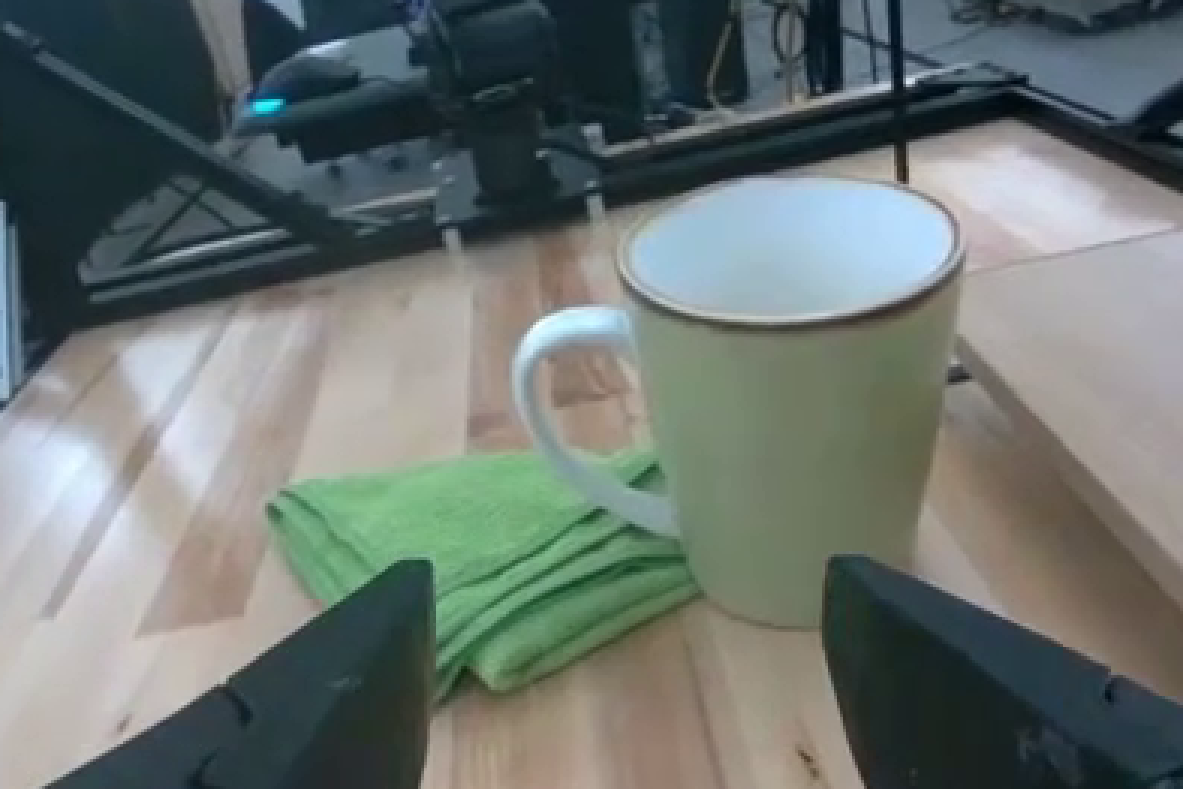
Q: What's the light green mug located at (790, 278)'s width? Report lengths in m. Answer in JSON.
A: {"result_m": 0.121}
